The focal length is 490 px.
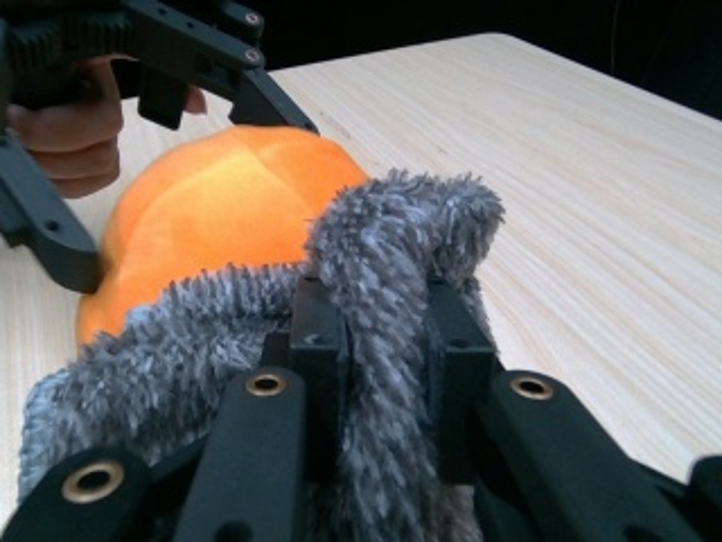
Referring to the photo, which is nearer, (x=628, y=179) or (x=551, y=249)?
(x=551, y=249)

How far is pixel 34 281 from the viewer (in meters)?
0.27

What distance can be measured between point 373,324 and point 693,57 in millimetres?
1589

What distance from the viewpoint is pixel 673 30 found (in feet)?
4.29

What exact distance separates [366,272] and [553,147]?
381mm

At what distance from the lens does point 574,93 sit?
19.85 inches

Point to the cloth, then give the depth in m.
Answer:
[384, 294], 0.085 m

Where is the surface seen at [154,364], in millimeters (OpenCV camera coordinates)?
(-37, 17, 85)

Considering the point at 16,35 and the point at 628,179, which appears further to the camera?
the point at 628,179

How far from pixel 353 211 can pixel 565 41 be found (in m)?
1.48

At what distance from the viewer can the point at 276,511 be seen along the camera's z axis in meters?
0.05

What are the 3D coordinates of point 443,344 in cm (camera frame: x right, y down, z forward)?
(1.2, 1.1, 7.5)

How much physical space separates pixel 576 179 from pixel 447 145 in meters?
0.10

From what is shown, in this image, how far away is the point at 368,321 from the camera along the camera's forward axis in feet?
0.27

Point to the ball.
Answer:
[215, 213]

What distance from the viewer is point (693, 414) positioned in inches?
9.19

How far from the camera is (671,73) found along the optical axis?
4.464ft

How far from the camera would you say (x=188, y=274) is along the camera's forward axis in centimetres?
11.8

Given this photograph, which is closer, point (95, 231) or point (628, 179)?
point (95, 231)
